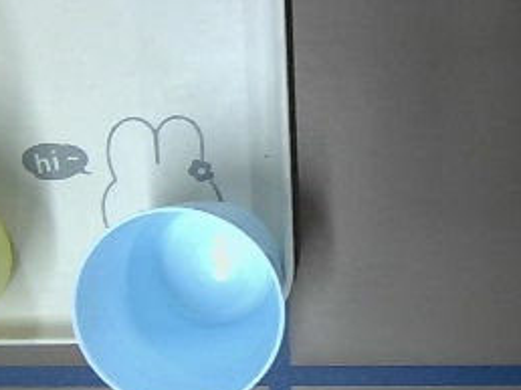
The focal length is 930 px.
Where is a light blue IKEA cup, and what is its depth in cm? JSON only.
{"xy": [180, 304], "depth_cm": 39.5}
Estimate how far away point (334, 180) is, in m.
0.399
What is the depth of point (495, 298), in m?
0.415
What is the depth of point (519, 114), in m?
0.397
